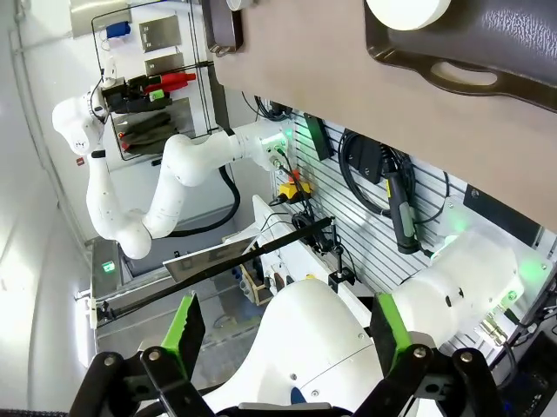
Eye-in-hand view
Q: Would you say the surface at 135,43 or the surface at 183,106 is farther from the camera?
A: surface at 183,106
Q: In terms of distance from the camera, does the surface at 294,270 exceed the surface at 42,22? True or false?
A: False
Q: What's the depth to the surface at 16,254 (m)? Roughly is fine. Leave out the unit.
A: 2.3
Q: Along the viewing direction, how far away is the surface at 186,45 (m)? Roughly is fine. Leave out the unit.
A: 3.4
Q: Work out how far the surface at 101,85 is from the camera's viewpoint. I need it in m. Roughly is fine. Leave out the unit.
A: 0.7
Q: What's the length of the vector from the surface at 135,43 to the surface at 101,85 (m)? Roughly is fine. Leave out the unit.
A: 3.2
